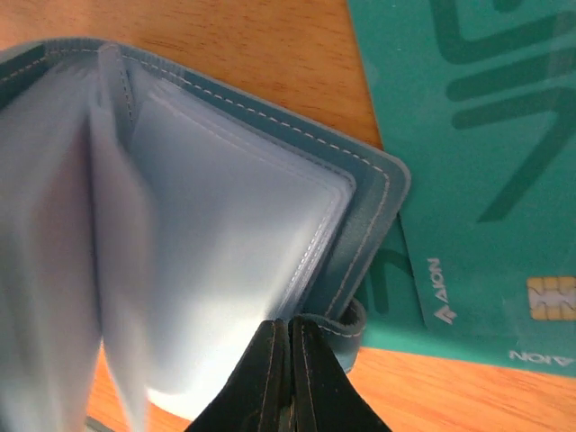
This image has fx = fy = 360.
> In this picture, how far from the camera is the spot at pixel [346, 121]? Answer in m. Number only.
0.077
> In this picture, how far from the camera is the spot at pixel [142, 103]? Answer in m. Number only.
0.086
> In this picture, how far from the camera is the holder at [235, 261]? Answer in m. Number only.
0.089
> In this picture, how far from the camera is the spot at pixel [90, 227]? Answer in m. Number only.
0.100
> In this picture, how far from the camera is the spot at pixel [327, 363]? Answer in m. Number only.
0.068
